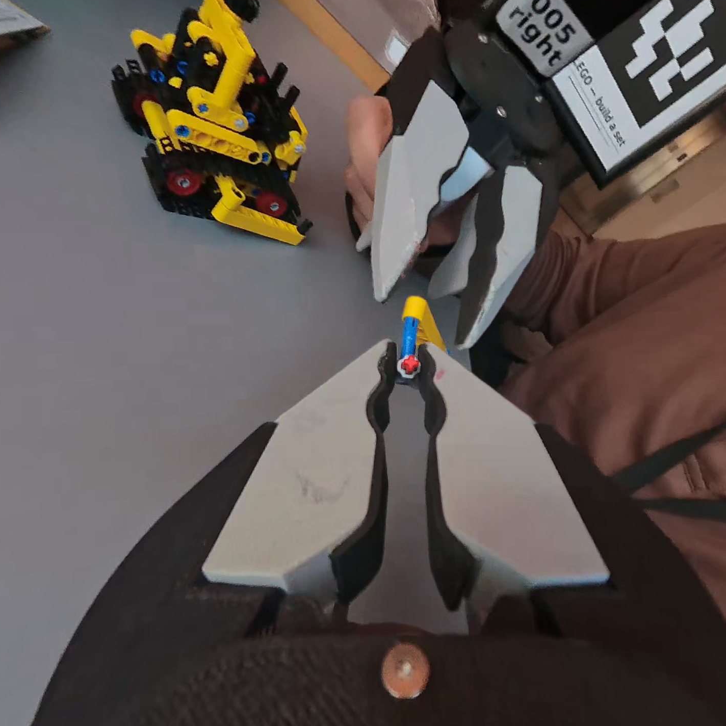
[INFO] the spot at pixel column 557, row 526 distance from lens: 67 millimetres
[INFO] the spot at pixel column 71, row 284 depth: 158 millimetres
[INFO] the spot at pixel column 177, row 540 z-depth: 72 millimetres
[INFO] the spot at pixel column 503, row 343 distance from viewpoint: 489 millimetres
